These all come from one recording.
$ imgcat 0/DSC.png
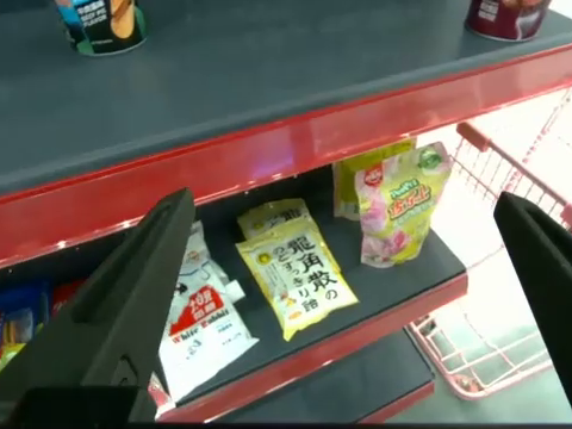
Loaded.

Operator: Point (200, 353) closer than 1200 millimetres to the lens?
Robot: Yep.
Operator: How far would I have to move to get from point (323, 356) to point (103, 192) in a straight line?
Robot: Approx. 458 millimetres.
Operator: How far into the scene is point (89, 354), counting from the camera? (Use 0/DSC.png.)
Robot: Approx. 74 millimetres.
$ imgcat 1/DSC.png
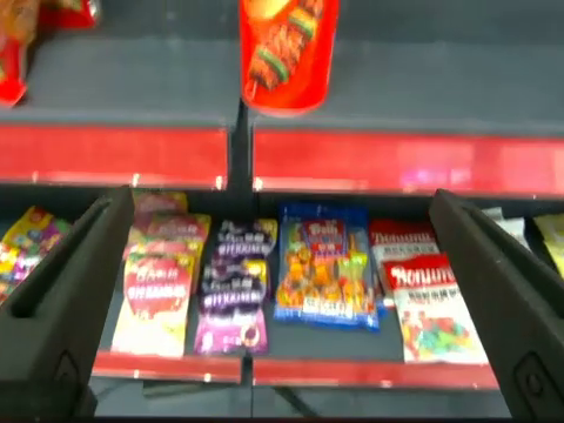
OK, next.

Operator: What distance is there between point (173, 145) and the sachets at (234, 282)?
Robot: Approx. 387 millimetres.
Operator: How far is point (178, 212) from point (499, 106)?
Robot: Approx. 556 millimetres.
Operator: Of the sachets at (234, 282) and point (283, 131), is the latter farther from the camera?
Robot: Nope.
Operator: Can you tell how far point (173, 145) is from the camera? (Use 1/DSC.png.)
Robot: Approx. 266 millimetres.
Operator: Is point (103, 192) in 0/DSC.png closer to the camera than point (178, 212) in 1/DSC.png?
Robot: Yep.
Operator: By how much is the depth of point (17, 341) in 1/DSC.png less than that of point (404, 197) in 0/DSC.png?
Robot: 521 millimetres.
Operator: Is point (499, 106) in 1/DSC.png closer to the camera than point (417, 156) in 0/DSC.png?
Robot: Yep.
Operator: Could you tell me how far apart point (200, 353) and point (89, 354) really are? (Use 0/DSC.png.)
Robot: Approx. 521 millimetres.
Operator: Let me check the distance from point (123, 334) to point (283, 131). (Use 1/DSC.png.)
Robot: Approx. 449 millimetres.
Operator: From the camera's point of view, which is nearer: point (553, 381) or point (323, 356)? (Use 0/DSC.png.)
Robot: Point (323, 356).
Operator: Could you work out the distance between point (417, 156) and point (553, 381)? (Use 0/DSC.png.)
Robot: Approx. 863 millimetres.
